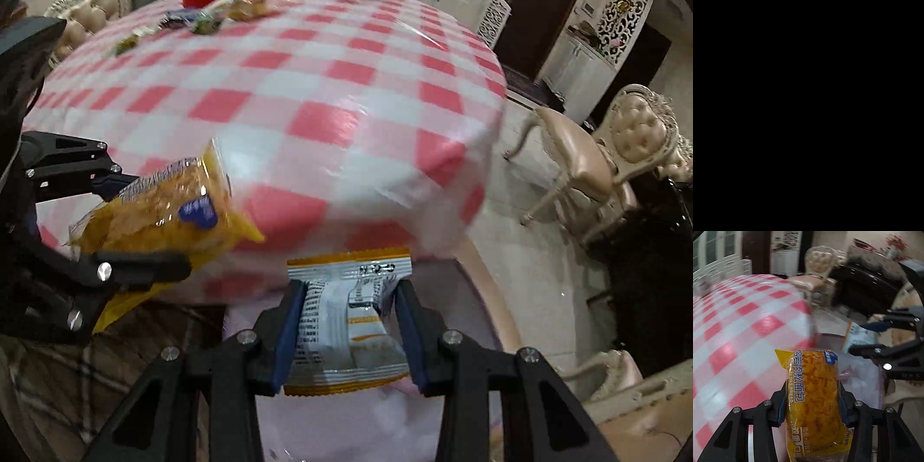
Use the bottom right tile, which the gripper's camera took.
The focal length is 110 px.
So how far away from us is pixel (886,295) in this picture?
113.7 centimetres
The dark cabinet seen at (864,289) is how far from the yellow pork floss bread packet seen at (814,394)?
175.3 centimetres
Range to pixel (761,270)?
256.0 centimetres
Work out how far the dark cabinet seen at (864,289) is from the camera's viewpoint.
133.7 centimetres
